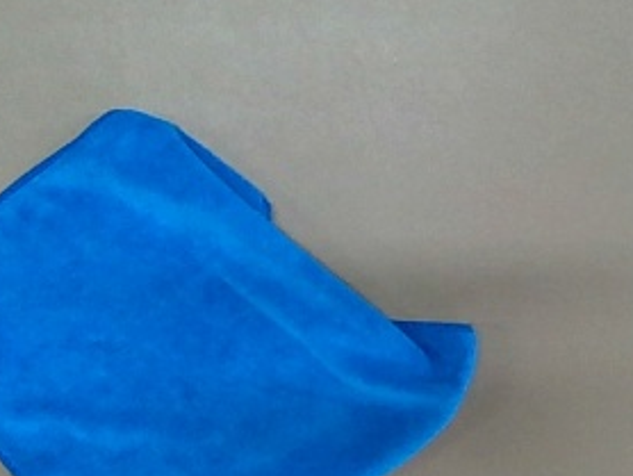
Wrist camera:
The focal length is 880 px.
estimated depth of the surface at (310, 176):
540 mm
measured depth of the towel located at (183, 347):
552 mm
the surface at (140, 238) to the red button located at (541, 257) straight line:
not in this picture
